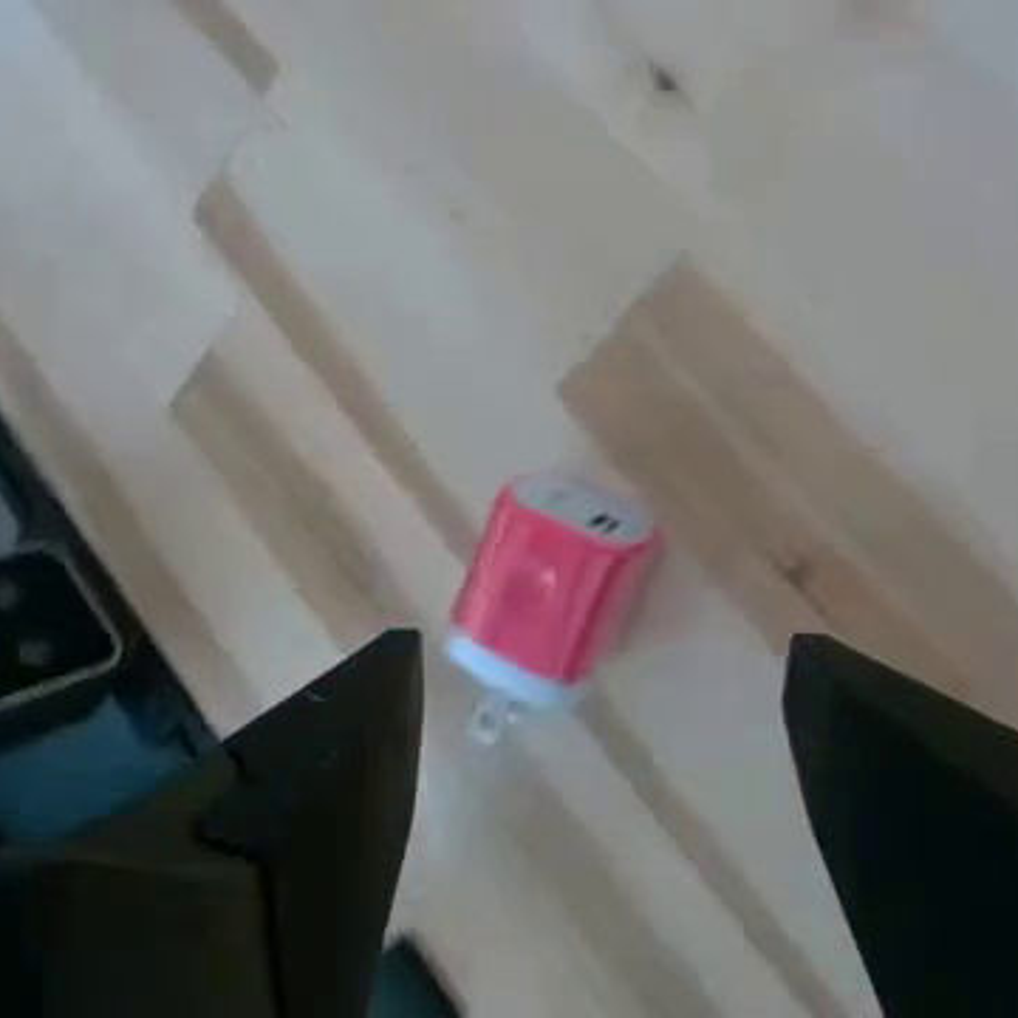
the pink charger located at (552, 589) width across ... 1 inch.
